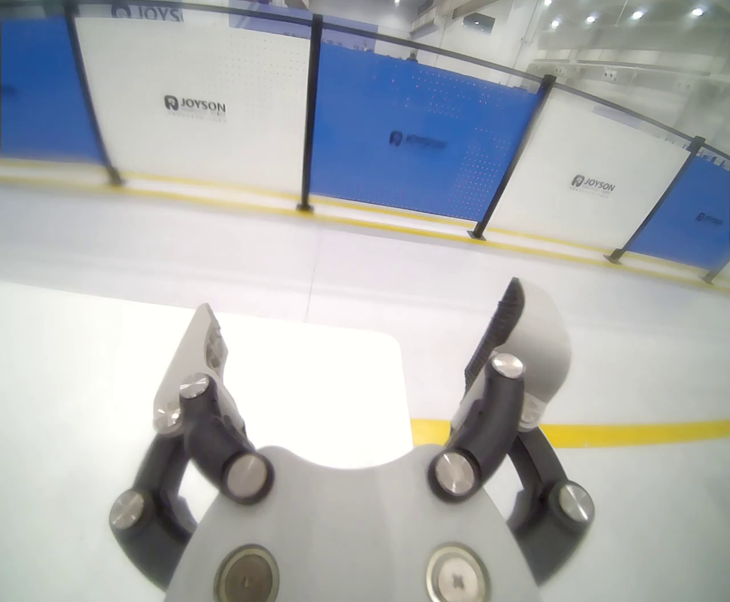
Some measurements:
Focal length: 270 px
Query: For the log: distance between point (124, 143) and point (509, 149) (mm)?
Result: approximately 2746 millimeters
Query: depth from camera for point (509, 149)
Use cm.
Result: approximately 188.9 centimeters
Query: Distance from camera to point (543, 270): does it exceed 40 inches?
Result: yes
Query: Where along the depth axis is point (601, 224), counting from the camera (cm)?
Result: approximately 227.9 centimeters
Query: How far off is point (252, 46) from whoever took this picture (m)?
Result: approximately 1.524 meters
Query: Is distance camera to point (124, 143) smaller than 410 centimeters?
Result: yes
